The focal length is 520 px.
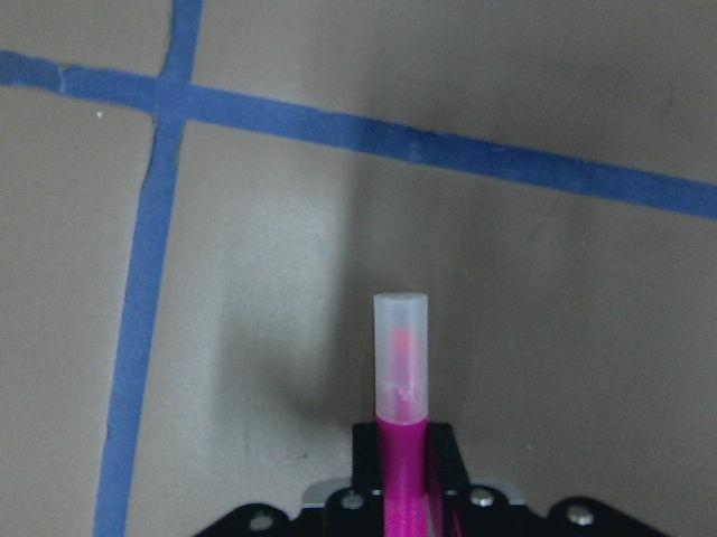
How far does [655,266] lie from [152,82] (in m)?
0.160

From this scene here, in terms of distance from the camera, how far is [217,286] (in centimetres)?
15.8

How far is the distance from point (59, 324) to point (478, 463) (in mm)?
137

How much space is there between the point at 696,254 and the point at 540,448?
0.252ft

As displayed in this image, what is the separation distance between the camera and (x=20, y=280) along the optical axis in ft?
0.516

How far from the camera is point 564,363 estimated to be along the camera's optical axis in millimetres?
162

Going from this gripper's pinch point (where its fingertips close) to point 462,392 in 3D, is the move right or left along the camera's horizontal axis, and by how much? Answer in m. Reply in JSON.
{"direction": "right", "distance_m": 0.019}

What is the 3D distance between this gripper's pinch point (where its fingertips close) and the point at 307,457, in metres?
0.030

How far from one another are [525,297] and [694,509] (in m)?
0.091

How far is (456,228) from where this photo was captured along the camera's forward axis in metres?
0.157

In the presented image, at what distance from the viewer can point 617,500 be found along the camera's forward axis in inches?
6.58

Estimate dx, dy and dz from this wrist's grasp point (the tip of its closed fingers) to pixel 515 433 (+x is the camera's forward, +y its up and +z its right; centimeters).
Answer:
(0.4, 0.6, 3.6)

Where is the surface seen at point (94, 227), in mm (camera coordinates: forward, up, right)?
(156, 13, -80)

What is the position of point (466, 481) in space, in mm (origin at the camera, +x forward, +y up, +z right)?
(120, -49, 24)

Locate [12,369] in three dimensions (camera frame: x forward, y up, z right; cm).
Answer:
(16.0, -3.1, -10.8)

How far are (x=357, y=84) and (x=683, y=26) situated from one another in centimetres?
9.7

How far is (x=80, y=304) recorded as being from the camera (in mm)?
158

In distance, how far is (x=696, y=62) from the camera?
0.500 feet

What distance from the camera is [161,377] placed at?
0.161 metres

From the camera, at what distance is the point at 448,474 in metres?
0.123

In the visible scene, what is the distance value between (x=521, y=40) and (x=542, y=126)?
2.6 cm

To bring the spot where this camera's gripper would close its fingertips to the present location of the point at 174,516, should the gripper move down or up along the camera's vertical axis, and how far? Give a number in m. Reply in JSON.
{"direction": "down", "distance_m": 0.021}
